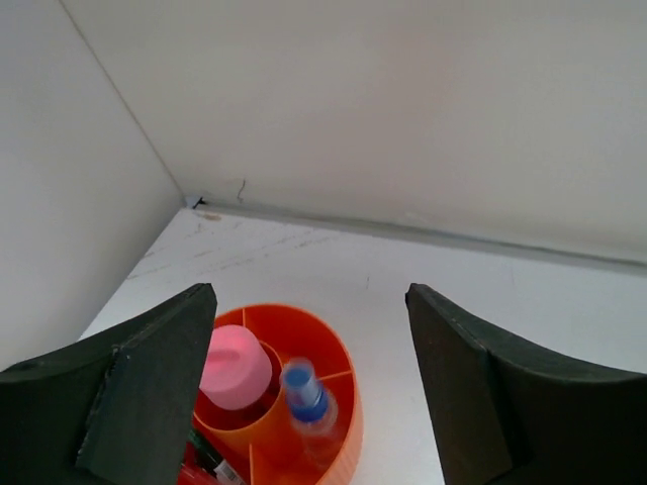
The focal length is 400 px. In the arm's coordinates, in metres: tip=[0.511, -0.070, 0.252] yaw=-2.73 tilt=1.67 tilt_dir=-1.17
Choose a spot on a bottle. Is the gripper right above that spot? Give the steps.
Bottle: pixel (310, 401)
Where the gripper would land: (346, 428)
Gap right in the image ≈ -0.014 m
Gap up in the image ≈ -0.003 m
Image right, in the arm's axes = (cos(yaw), sin(yaw)) = (cos(-2.73), sin(-2.73)) = (-0.916, -0.400)
Image up, in the arm's axes = (-sin(yaw), cos(yaw)) = (0.400, -0.916)
Move = gap right × image right + gap up × image up = -0.014 × (-0.916, -0.400) + (-0.003) × (0.400, -0.916) = (0.012, 0.008) m
Target = tip + move = (0.511, -0.070) + (0.012, 0.008) = (0.523, -0.062) m
Distance to move = √(0.012² + 0.008²) = 0.014 m
Lined up (within 0.02 m)? 0.014 < 0.02, so yes
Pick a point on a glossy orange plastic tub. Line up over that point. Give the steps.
Glossy orange plastic tub: pixel (264, 450)
Where the gripper would land: (346, 428)
Gap right in the image ≈ -0.051 m
Gap up in the image ≈ -0.010 m
Image right, in the arm's axes = (cos(yaw), sin(yaw)) = (cos(-2.73), sin(-2.73)) = (-0.916, -0.400)
Image up, in the arm's axes = (-sin(yaw), cos(yaw)) = (0.400, -0.916)
Move = gap right × image right + gap up × image up = -0.051 × (-0.916, -0.400) + (-0.010) × (0.400, -0.916) = (0.043, 0.030) m
Target = tip + move = (0.511, -0.070) + (0.043, 0.030) = (0.554, -0.040) m
Distance to move = √(0.043² + 0.030²) = 0.052 m
Lined up before moving (within 0.02 m)? 0.052 ≥ 0.02, so no
